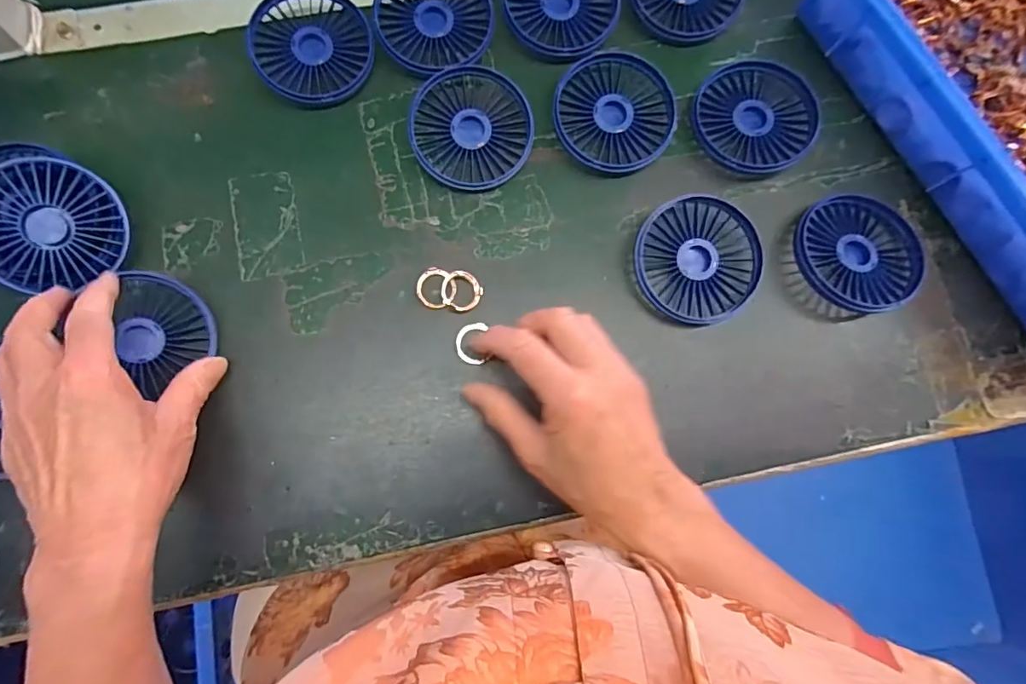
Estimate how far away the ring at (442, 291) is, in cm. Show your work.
Opposite edges: (435, 267), (435, 309)
Actual span ≈ 2.9 cm
Span in pixels = 309 − 267 = 42 px
Focal length ≈ 520 px
Distance from the camera = focal length × actual span ÷ span in pixels = 520 × 2.9 ÷ 42 = 35.9 cm
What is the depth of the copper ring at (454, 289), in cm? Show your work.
Opposite edges: (440, 291), (483, 291)
Actual span ≈ 3.0 cm
Span in pixels = 483 − 440 = 43 px
Distance from the camera = focal length × actual span ÷ span in pixels = 520 × 3.0 ÷ 43 = 36.3 cm
